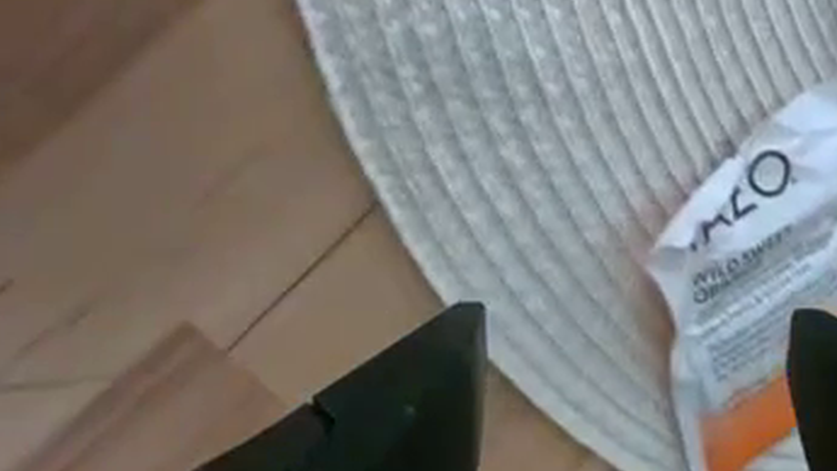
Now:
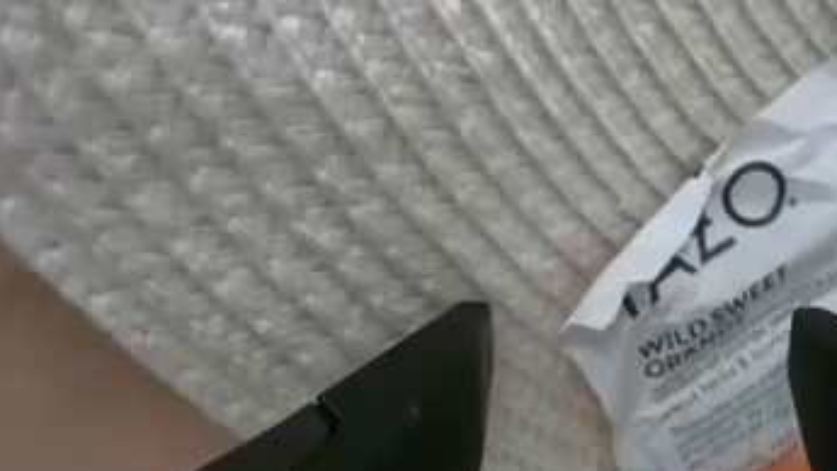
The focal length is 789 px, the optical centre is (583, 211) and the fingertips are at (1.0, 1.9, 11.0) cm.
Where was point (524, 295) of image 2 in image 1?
[630, 228]
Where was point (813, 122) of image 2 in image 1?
[808, 127]
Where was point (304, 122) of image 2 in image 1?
[522, 78]
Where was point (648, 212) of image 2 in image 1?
[705, 177]
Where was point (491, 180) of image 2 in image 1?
[622, 139]
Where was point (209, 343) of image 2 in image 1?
[438, 226]
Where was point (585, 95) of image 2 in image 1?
[685, 91]
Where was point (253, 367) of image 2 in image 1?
[459, 250]
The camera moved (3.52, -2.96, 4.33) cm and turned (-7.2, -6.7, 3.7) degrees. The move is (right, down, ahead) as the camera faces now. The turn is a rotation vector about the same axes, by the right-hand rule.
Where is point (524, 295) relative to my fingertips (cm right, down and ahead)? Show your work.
Same point in image 1: (630, 228)
Lens distortion: small
Without the rotation = (630, 228) rotated by (7.2, 6.7, -3.7) degrees = (722, 122)
Shift in x = 722 - 524 = 198 px
Pixels from centre = 722 - 583 = 139 px
Depth = (focal length * move right - pixels from centre * move ahead) / shift = (789 * 3.52 - 139 * 4.33) / 198 = (2777.28 - 601.87) / 198 = 2175.41 / 198 = 11.0 cm
Right of the camera = (x - centre x) * depth / focal length = (524 - 583) * 11.0 / 789 = -0.8 cm
Down from the camera = (y - centre y) * depth / focal length = (295 - 211) * 11.0 / 789 = 1.2 cm
Offset = (right, down, depth) - fingertips = (-0.8, 1.2, 11.0) - (1.0, 1.9, 11.0) = (-1.8, -0.7, 0.0) cm
Between the fingers? yes
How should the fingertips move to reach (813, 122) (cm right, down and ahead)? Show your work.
Same point in image 1: (808, 127)
Lens distortion: small
Without the rotation = (808, 127) rotated by (7.2, 6.7, -3.7) degrees = (909, 0)
Shift in y = 0 - 122 = -122 px
Pixels from centre = 0 - 211 = -211 px
Depth = (focal length * move down - pixels from centre * move ahead) / shift = (789 * (-2.96) - (-211) * 4.33) / (-122) = (-2335.44 - (-913.63)) / (-122) = -1421.81 / (-122) = 11.7 cm
Right of the camera = (x - centre x) * depth / focal length = (813 - 583) * 11.7 / 789 = 3.4 cm
Down from the camera = (y - centre y) * depth / focal length = (122 - 211) * 11.7 / 789 = -1.3 cm
Offset = (right, down, depth) - fingertips = (3.4, -1.3, 11.7) - (1.0, 1.9, 11.0) = (2.4, -3.2, 0.7) cm
Between the fingers? no
